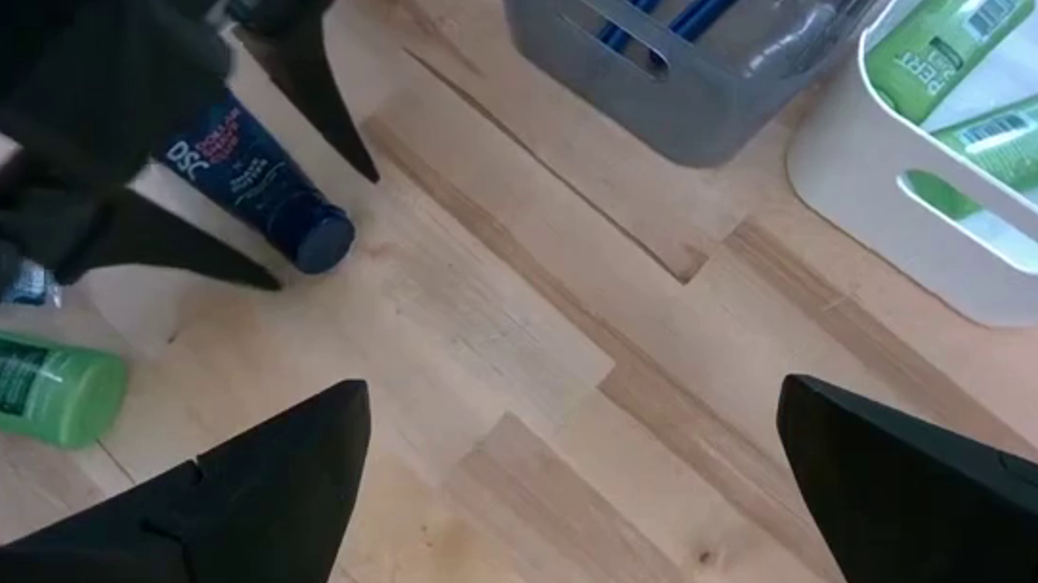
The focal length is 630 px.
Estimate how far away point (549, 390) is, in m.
0.253
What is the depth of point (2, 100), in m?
0.124
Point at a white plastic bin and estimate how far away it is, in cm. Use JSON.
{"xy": [1037, 262], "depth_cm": 21.2}
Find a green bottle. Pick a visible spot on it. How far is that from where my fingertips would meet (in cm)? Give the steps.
Where the fingertips would meet: at (591, 413), depth: about 10.9 cm
Green bottle: at (29, 387), depth: about 22.7 cm
Forward = object depth - fingertip depth = 22.7 - 10.9 = 11.8 cm
Right of the fingertips: about -19.5 cm
Down from the fingertips: about 1.1 cm
Straight-line distance = sqrt(forward^2 + right^2 + down^2) = sqrt(11.8^2 + (-19.5)^2 + 1.1^2) = 22.8 cm
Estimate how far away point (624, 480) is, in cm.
24.6
